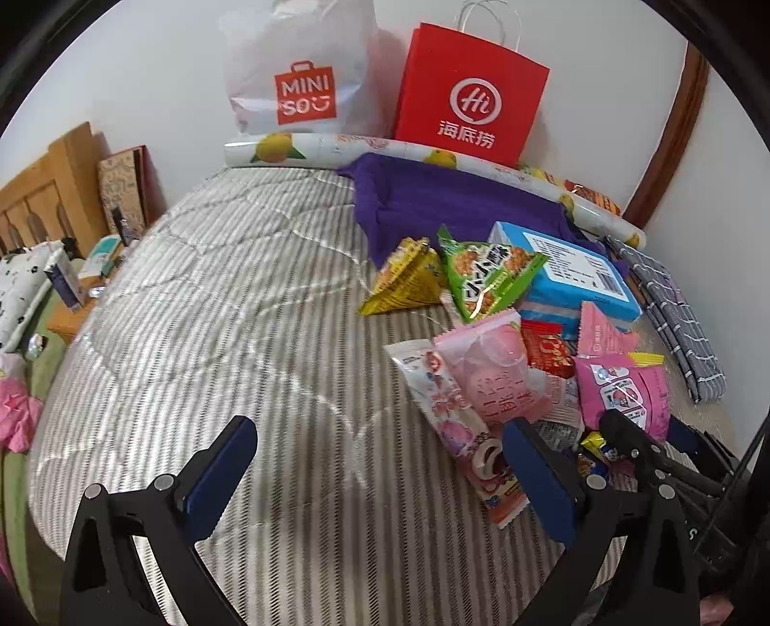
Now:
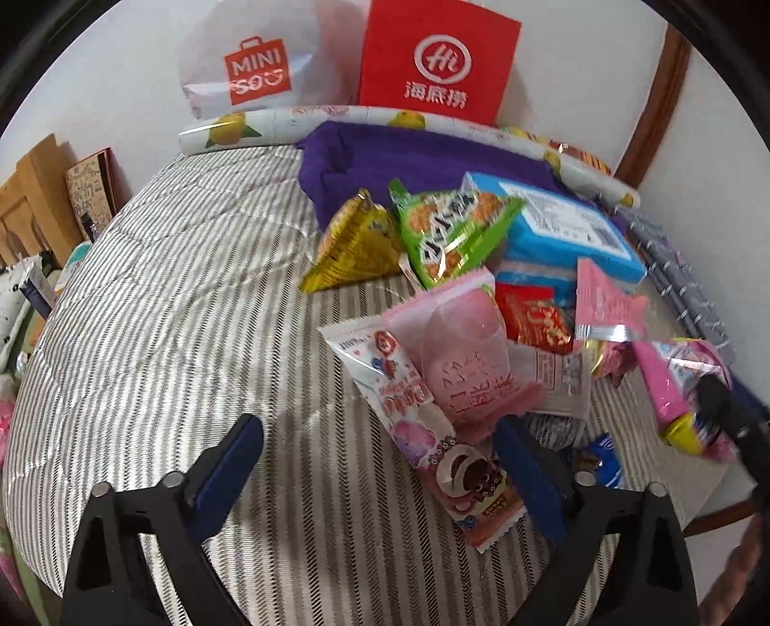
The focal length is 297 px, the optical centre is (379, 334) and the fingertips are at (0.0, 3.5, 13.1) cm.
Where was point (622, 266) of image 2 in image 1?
[620, 307]
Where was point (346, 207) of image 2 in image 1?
[404, 247]
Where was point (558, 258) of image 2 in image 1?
[568, 301]
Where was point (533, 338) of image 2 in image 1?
[544, 364]
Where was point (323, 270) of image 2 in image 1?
[381, 298]
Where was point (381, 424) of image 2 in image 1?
[429, 423]
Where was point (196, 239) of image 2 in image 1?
[254, 253]
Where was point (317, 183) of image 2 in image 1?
[373, 219]
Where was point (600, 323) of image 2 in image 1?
[597, 354]
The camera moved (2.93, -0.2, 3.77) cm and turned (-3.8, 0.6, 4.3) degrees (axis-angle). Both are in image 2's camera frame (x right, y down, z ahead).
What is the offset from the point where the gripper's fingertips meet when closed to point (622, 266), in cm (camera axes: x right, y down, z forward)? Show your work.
In image 1: (620, 307)
Lens distortion: too large to triangulate
Depth by eye ~ 16.4 cm
Right of the camera ~ 18.4 cm
Down from the camera ~ -5.2 cm
Offset = (right, down, depth) - fingertips = (18.4, -5.2, 16.4) - (0.0, 3.5, 13.1) = (18.4, -8.7, 3.3) cm
Between the fingers? no
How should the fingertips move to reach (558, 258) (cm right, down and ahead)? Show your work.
In image 1: (568, 301)
Lens distortion: too large to triangulate
Depth by eye ~ 15.8 cm
Right of the camera ~ 11.3 cm
Down from the camera ~ -4.8 cm
Offset = (right, down, depth) - fingertips = (11.3, -4.8, 15.8) - (0.0, 3.5, 13.1) = (11.3, -8.3, 2.7) cm
Between the fingers? no
